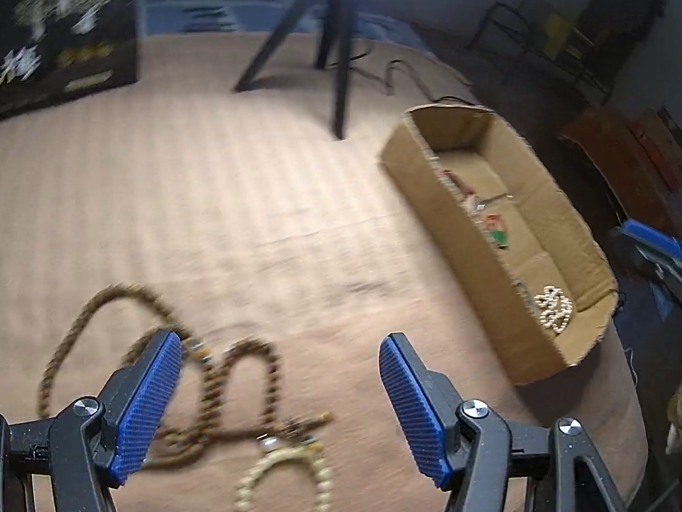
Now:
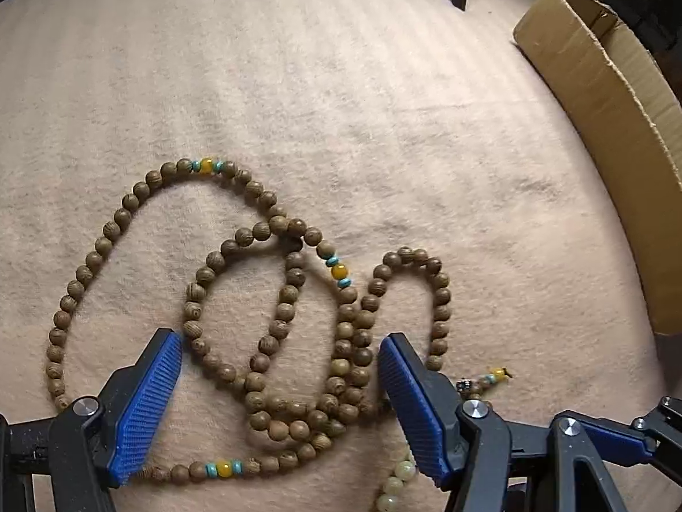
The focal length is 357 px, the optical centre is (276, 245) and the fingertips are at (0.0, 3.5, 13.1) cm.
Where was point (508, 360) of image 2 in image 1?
[331, 408]
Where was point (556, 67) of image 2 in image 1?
[409, 183]
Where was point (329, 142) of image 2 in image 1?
[208, 271]
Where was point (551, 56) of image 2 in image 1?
[404, 174]
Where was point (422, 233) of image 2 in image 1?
[264, 328]
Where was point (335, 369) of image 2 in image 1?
[203, 407]
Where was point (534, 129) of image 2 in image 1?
[376, 241]
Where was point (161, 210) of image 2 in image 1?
[107, 313]
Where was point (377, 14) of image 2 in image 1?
[259, 163]
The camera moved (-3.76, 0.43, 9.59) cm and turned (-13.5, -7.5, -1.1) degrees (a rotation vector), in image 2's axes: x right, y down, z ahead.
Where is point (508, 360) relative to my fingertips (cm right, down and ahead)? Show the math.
Same point in image 1: (331, 408)
Lens distortion: too large to triangulate
Depth by eye: about 12.3 cm
Right of the camera: about 9.9 cm
Down from the camera: about 4.9 cm
From the fingertips = (right, down, depth) - fingertips = (9.9, 4.9, 12.3) - (0.0, 3.5, 13.1) = (9.9, 1.4, -0.8) cm
If I closed now, would that point be between the fingertips? no
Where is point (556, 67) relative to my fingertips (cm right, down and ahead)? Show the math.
Same point in image 1: (409, 183)
Lens distortion: too large to triangulate
Depth by eye: about 16.6 cm
Right of the camera: about 19.4 cm
Down from the camera: about -12.3 cm
From the fingertips = (right, down, depth) - fingertips = (19.4, -12.3, 16.6) - (0.0, 3.5, 13.1) = (19.4, -15.8, 3.5) cm
If I closed now, would that point be between the fingertips? no
